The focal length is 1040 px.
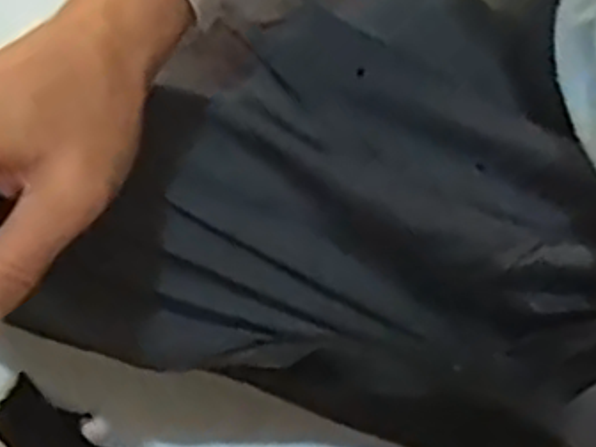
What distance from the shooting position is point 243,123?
18.81 inches

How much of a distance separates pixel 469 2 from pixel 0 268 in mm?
269

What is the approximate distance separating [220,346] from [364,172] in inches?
4.31

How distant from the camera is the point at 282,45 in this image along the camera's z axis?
50.1 centimetres

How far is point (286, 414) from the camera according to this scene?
620 mm

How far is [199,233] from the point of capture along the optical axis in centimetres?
48.7

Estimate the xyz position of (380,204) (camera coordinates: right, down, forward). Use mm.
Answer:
(33, -8, 457)

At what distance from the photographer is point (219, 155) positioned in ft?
1.577

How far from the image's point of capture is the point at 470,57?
0.490 metres

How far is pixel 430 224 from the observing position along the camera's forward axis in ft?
1.480

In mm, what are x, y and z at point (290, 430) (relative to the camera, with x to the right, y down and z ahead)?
(-6, 118, 611)

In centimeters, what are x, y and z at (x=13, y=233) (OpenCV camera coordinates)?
(-10.5, 0.4, 37.6)

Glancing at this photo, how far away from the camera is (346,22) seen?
0.514 meters

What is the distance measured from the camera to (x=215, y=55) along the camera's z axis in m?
0.494
